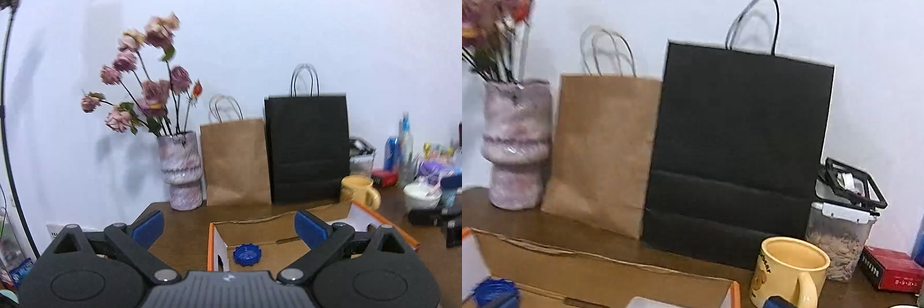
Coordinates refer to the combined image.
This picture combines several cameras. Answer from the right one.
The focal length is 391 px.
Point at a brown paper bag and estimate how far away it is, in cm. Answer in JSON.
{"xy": [600, 149], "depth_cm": 65.8}
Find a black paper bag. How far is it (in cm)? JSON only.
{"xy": [738, 159], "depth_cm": 54.8}
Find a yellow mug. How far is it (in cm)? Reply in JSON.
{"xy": [790, 273], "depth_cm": 43.7}
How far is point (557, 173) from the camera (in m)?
0.715
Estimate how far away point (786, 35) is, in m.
0.568
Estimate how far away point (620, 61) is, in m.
0.666
